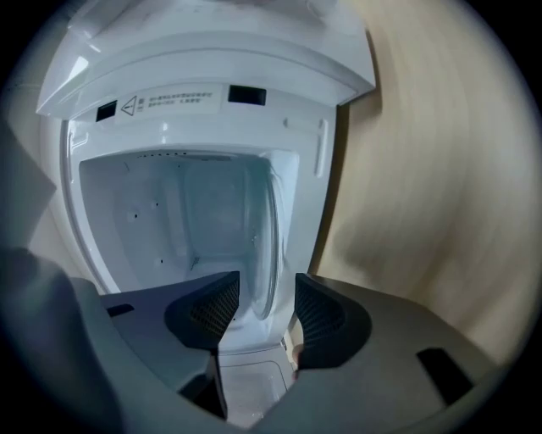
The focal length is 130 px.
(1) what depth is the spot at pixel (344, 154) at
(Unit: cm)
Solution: ~9.9 cm.
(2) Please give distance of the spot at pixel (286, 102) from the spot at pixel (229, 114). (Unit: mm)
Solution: ~38 mm.
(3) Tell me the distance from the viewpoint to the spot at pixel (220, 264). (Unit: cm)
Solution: ~35.3 cm.
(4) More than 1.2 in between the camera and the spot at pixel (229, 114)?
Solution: Yes.
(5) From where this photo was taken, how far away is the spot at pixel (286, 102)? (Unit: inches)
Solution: ~2.7 in.
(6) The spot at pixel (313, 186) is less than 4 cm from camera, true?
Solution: No.
